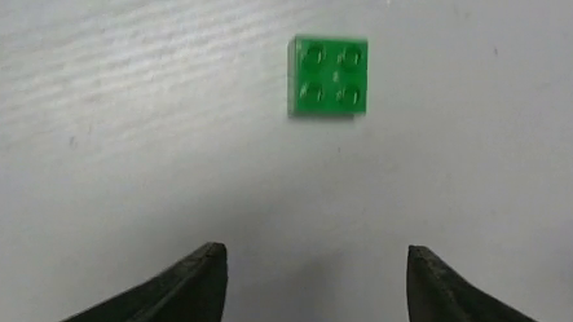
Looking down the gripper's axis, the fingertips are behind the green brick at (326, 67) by 95 millimeters.
